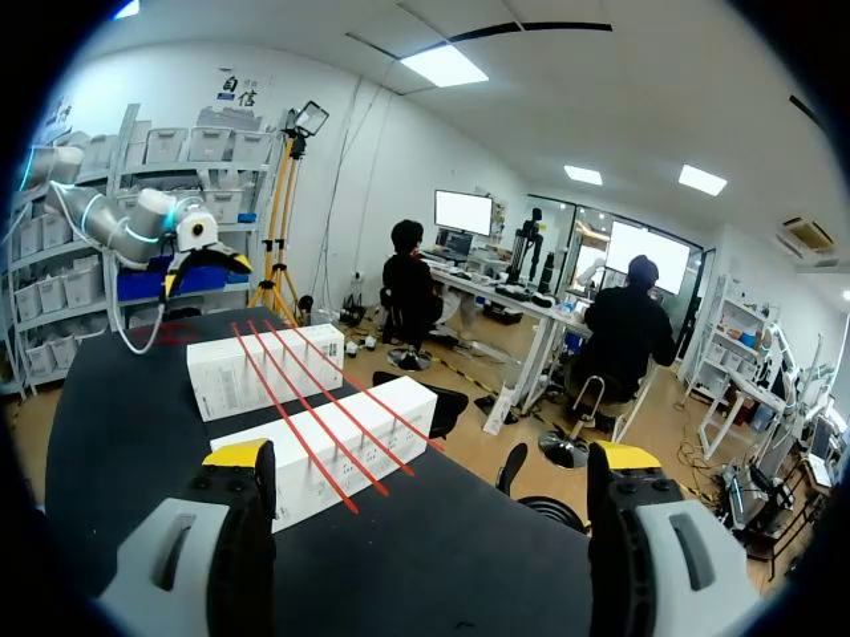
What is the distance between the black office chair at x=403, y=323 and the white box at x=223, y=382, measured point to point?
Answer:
That's roughly 64.8 inches.
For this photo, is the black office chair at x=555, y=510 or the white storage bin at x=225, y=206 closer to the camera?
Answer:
It's the black office chair.
